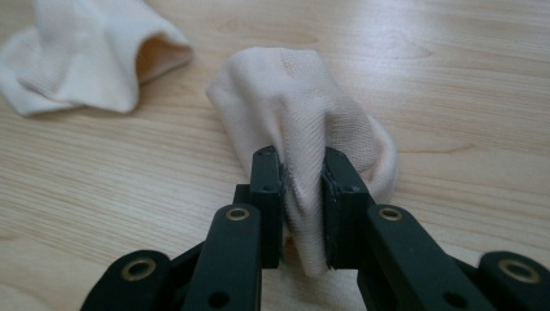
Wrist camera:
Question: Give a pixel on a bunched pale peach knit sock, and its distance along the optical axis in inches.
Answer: column 305, row 122, 3.5 inches

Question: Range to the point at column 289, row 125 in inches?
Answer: 3.5 inches

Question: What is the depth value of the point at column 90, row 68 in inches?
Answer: 5.9 inches

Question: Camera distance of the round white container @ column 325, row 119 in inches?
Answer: I can't see the round white container here.

